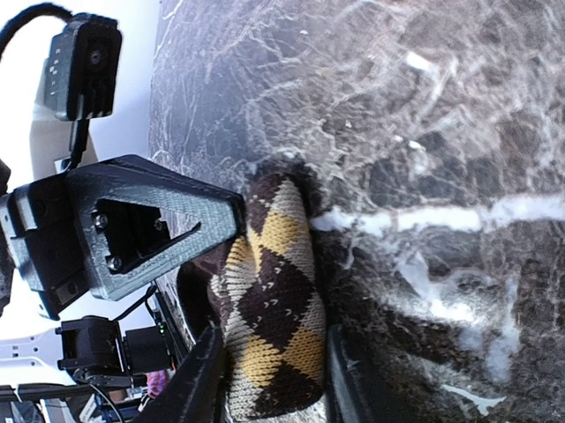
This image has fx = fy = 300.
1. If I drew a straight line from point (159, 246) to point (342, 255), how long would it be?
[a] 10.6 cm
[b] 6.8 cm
a
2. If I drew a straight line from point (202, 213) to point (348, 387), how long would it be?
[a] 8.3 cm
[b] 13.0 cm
a
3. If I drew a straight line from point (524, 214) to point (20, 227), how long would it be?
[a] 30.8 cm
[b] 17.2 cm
b
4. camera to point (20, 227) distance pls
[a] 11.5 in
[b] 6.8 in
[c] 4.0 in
c
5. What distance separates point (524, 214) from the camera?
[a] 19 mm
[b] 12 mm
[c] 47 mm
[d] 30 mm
c
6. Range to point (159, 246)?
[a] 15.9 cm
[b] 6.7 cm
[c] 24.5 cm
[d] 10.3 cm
a
